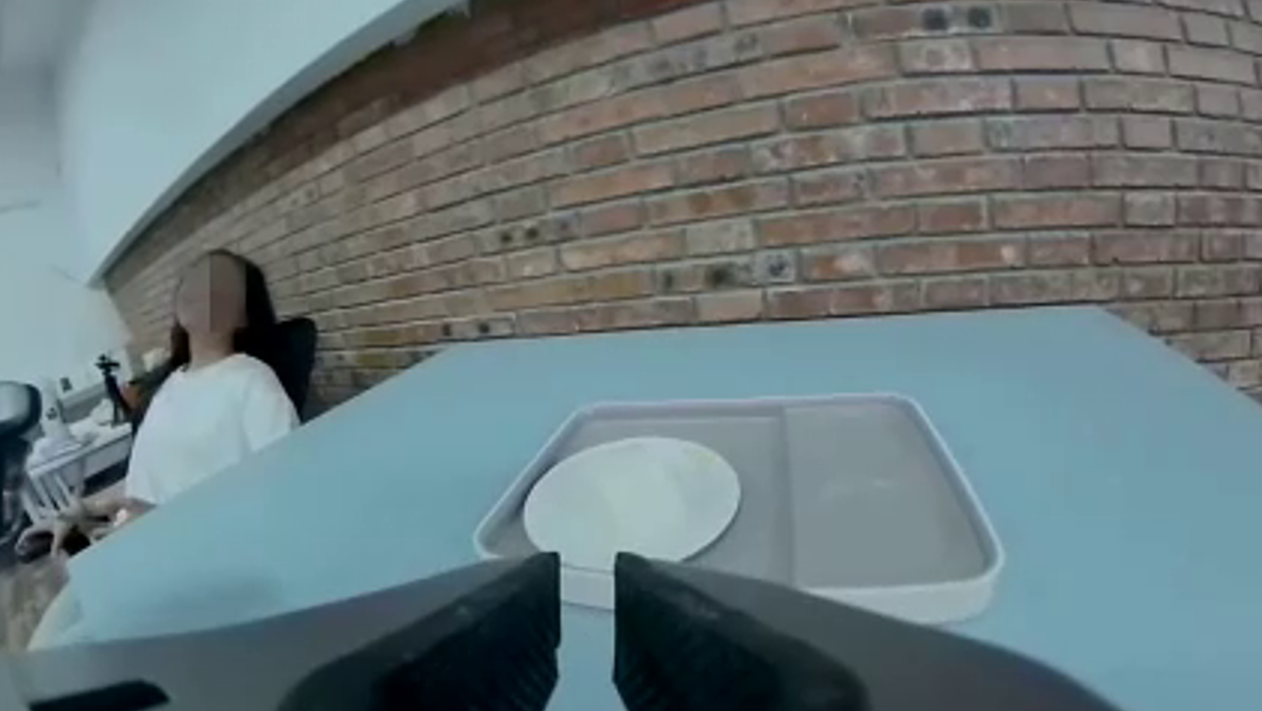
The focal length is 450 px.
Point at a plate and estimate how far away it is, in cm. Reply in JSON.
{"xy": [663, 499], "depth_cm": 32.3}
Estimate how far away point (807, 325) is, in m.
0.676
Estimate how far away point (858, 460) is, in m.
0.304
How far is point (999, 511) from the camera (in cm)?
23.3
